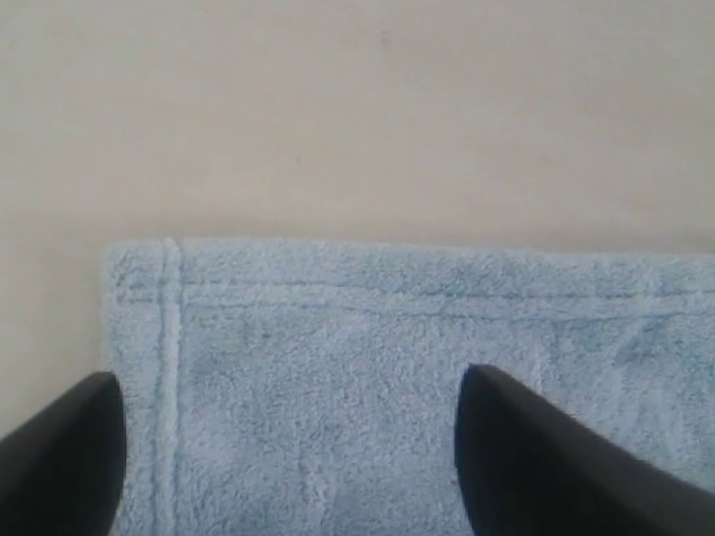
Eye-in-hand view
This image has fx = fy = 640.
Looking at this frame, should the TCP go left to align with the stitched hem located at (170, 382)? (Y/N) Y
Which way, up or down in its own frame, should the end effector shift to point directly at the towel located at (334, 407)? down
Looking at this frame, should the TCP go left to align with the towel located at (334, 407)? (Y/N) N
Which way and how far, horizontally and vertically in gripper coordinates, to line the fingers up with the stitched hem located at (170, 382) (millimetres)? left: 39 mm, down: 28 mm
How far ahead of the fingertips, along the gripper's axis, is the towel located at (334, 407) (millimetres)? 71 mm
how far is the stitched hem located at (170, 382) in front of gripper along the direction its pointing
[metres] 0.072 m
